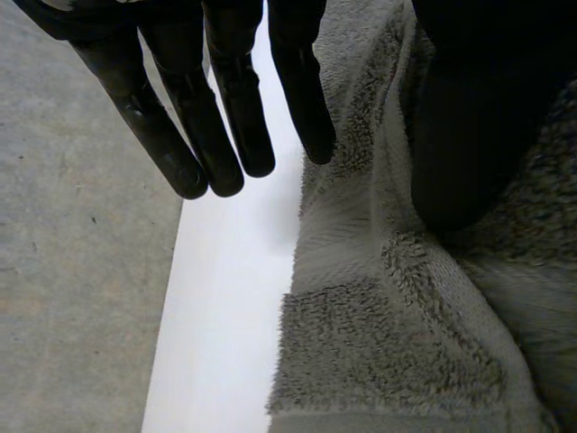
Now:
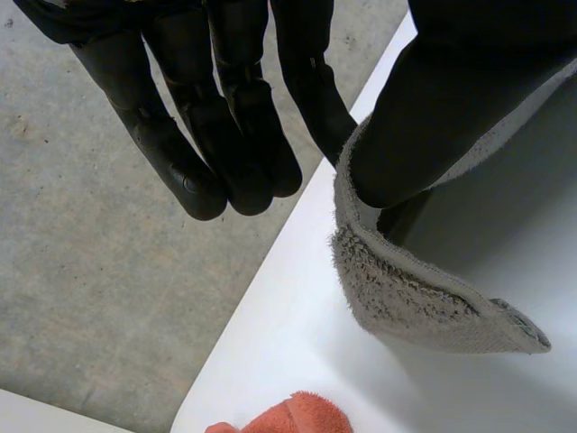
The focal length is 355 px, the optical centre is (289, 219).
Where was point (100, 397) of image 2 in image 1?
out of view
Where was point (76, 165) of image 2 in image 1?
out of view
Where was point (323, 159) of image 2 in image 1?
hidden
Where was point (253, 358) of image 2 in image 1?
[189, 397]
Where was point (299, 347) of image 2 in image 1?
[234, 376]
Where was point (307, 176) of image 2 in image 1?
hidden
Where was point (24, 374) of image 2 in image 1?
out of view
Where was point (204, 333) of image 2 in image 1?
[129, 372]
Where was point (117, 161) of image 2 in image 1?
out of view
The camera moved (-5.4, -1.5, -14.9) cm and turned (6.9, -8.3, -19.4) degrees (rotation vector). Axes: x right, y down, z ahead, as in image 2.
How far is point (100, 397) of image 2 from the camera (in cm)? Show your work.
In image 1: out of view, so can't triangulate
Depth ≈ 53.5 cm
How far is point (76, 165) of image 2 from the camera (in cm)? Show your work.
In image 1: out of view, so can't triangulate
Depth ≈ 51.1 cm
